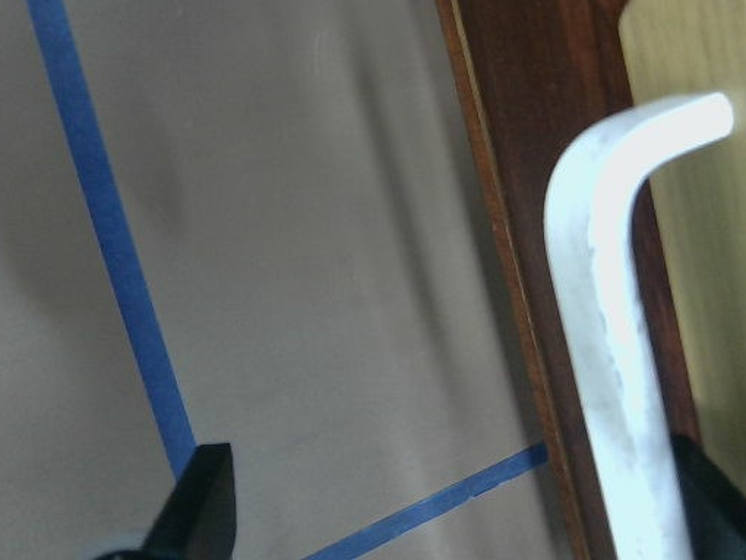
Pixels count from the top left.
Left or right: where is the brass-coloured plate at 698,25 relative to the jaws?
right
